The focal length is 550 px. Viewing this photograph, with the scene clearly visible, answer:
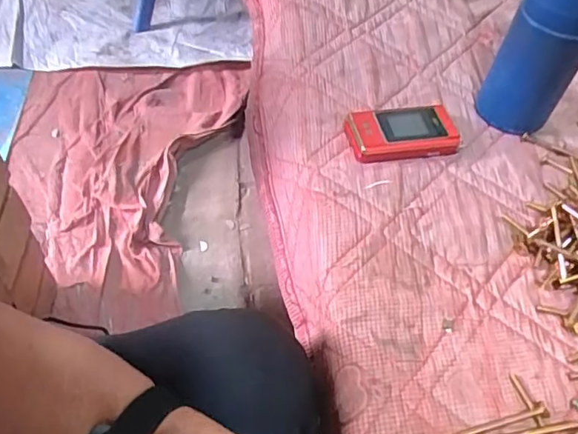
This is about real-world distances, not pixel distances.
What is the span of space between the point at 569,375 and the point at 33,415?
361mm

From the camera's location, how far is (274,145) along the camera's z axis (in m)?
0.567

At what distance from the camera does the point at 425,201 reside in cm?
49.6

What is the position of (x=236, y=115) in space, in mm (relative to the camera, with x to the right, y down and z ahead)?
(-112, -213, 1166)

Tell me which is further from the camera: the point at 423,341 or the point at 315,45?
the point at 315,45

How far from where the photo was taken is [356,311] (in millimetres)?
422

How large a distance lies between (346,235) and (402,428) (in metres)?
0.159

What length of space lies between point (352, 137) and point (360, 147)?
20 mm

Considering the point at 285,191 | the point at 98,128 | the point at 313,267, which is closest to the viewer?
the point at 313,267

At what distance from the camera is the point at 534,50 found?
505mm

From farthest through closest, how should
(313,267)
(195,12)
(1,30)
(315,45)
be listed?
(195,12)
(1,30)
(315,45)
(313,267)

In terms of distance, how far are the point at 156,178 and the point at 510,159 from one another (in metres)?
0.707

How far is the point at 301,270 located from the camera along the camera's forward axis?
49.3 centimetres

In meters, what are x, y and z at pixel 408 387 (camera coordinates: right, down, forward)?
(0.084, 0.121, 0.390)

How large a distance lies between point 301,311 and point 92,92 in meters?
0.872

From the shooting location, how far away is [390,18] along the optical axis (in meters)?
0.668

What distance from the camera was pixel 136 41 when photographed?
1.275m

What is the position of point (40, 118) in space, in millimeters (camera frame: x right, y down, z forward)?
(-503, -200, 1114)

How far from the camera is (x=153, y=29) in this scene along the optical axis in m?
1.304

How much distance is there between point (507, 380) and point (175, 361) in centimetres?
23.9

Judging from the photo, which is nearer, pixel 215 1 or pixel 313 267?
pixel 313 267

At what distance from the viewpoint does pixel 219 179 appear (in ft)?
3.650

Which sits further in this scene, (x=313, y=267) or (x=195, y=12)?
(x=195, y=12)
